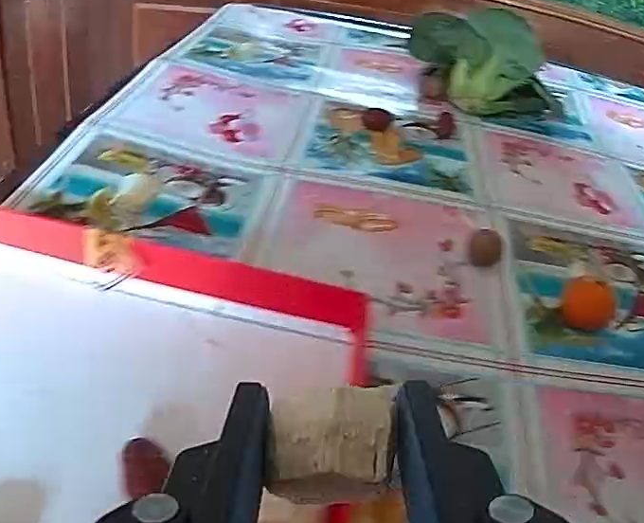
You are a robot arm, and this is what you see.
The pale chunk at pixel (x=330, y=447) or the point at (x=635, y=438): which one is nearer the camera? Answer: That's the pale chunk at pixel (x=330, y=447).
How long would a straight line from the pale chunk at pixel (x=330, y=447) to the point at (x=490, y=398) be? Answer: Around 17.8 cm.
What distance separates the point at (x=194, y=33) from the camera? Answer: 58.8 cm.
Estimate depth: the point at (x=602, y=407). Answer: It's about 26.1 cm away.
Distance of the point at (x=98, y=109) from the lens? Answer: Depth: 42.2 cm.
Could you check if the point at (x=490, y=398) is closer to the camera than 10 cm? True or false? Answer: false
